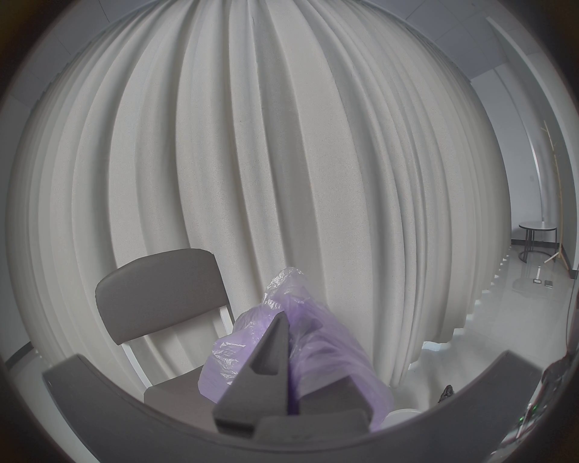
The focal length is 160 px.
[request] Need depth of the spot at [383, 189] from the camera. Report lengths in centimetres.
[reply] Approximately 38.3 centimetres.
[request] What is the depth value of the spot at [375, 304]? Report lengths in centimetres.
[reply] Approximately 43.2 centimetres.
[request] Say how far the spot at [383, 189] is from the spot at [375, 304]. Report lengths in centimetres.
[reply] Approximately 35.4 centimetres.
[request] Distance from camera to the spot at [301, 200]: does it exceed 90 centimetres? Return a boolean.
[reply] False
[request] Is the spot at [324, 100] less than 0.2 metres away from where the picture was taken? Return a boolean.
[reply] False
